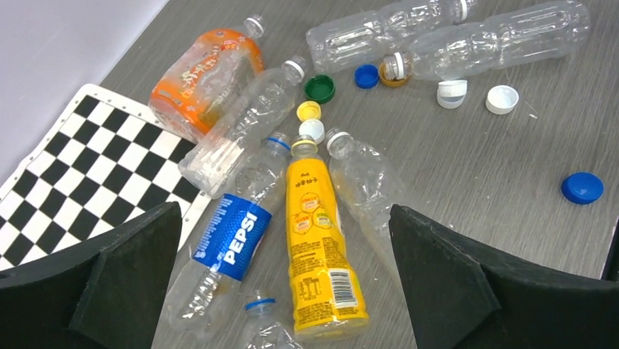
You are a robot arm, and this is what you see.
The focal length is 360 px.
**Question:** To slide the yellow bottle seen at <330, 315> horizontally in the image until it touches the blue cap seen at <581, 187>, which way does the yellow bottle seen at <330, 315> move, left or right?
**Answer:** Right.

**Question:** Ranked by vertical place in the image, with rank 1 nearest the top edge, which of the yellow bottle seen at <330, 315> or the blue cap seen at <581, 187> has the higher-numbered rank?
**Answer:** The yellow bottle.

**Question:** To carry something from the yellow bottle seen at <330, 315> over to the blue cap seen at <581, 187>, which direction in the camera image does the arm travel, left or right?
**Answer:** Right.

